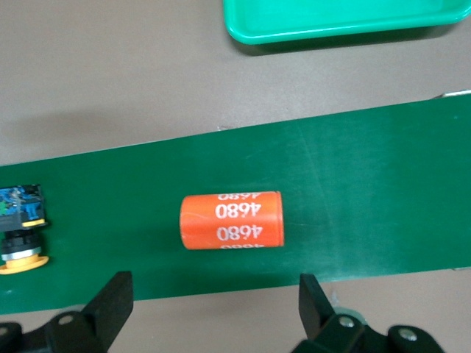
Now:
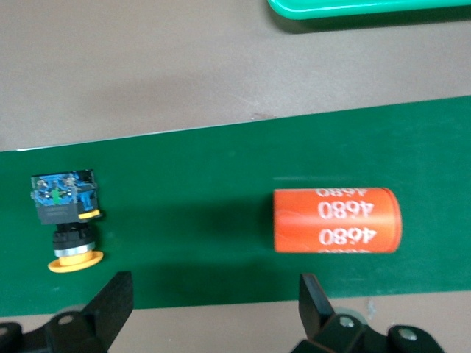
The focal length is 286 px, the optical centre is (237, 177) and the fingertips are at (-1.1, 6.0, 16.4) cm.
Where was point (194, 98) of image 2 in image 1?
[168, 115]
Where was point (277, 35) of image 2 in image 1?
[239, 58]
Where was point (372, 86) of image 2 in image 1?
[324, 99]
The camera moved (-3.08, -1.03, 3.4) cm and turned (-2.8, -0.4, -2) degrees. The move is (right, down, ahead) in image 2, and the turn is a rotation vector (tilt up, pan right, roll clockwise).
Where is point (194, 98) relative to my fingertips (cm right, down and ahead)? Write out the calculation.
Match in image 1: (168, 115)
Lens distortion: small
Corrected for the turn = (168, 115) rotated by (2.8, 0.4, 2) degrees = (172, 98)
Disparity in x = 172 - 194 = -22 px
Pixels from centre = 172 - 237 = -65 px
Depth = (focal length × move right - pixels from centre × move ahead) / disparity = (286 × (-3.08) - (-65) × 3.4) / (-22) = (-880.88 - (-221)) / (-22) = -659.88 / (-22) = 30.0 cm
Right of the camera = (x - centre x) × depth / focal length = (194 - 237) × 30.0 / 286 = -4.5 cm
Down from the camera = (y - centre y) × depth / focal length = (98 - 177) × 30.0 / 286 = -8.3 cm
From the fingertips = (right, down, depth) - fingertips = (-4.5, -8.3, 30.0) - (-1.1, 6.0, 16.4) = (-3.4, -14.3, 13.6) cm
Would the fingertips close on that exact spot? no
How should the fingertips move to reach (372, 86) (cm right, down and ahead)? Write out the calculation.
Match in image 1: (324, 99)
Lens distortion: small
Corrected for the turn = (324, 99) rotated by (2.8, 0.4, 2) degrees = (330, 87)
Disparity in x = 330 - 372 = -42 px
Pixels from centre = 330 - 237 = 93 px
Depth = (focal length × move right - pixels from centre × move ahead) / disparity = (286 × (-3.08) - 93 × 3.4) / (-42) = (-880.88 - 316.2) / (-42) = -1197.08 / (-42) = 28.5 cm
Right of the camera ≈ 13.7 cm
Down from the camera ≈ -9.2 cm
From the fingertips = (right, down, depth) - fingertips = (13.7, -9.2, 28.5) - (-1.1, 6.0, 16.4) = (14.8, -15.2, 12.1) cm
Would the fingertips close on that exact spot? no
